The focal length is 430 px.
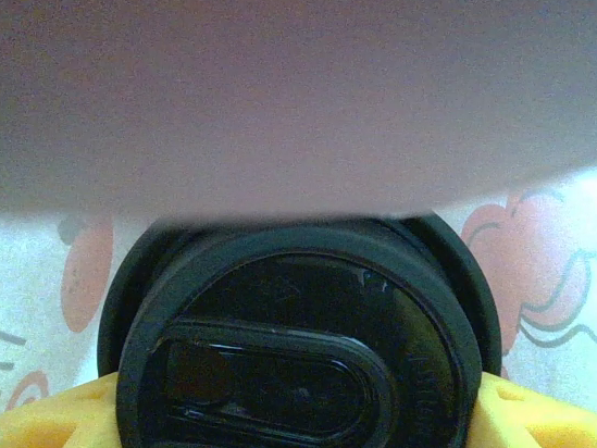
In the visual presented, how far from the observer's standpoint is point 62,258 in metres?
0.177

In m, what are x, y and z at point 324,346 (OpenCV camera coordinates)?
(0.005, 0.023, 0.079)

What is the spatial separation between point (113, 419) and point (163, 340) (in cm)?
1.6

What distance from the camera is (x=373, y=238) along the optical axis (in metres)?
0.078

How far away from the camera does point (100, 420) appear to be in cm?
7.1

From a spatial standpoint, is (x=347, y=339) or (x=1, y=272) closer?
(x=347, y=339)

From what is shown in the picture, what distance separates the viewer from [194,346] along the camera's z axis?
0.260 ft

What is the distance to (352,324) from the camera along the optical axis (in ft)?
0.263

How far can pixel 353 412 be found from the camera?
3.23 inches

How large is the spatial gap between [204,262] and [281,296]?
0.015 m

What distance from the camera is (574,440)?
0.071 m

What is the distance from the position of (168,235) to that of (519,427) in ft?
0.247

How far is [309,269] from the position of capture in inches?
3.12

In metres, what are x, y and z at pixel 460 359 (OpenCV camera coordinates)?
(0.030, 0.025, 0.079)

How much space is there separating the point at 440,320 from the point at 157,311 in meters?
0.052
